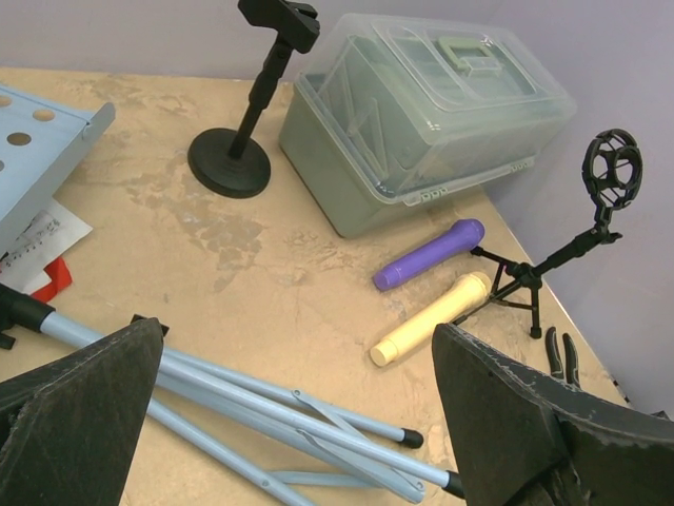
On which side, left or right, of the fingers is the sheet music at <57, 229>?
Left
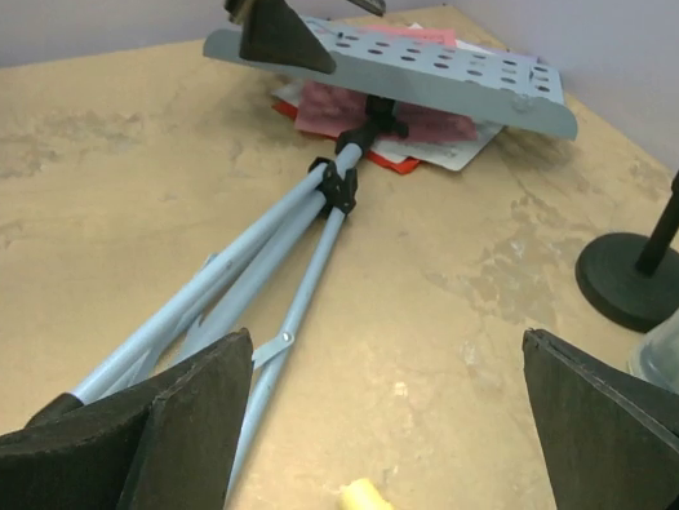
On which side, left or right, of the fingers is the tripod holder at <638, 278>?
Right
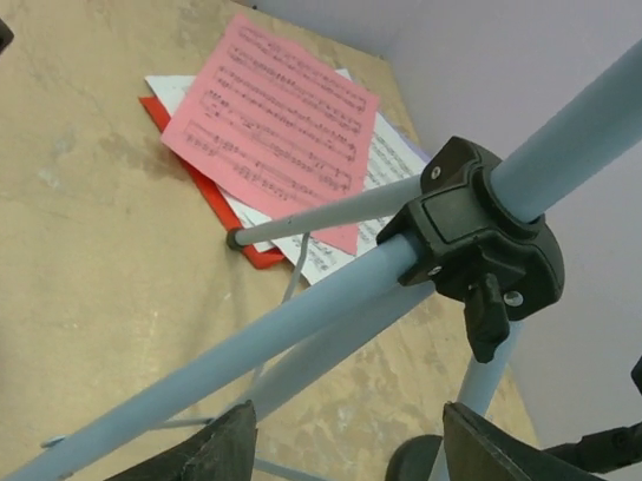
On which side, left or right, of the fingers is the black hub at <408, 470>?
Right
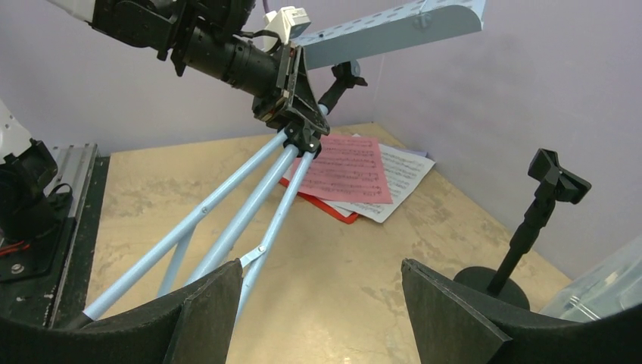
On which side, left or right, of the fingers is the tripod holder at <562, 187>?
Right
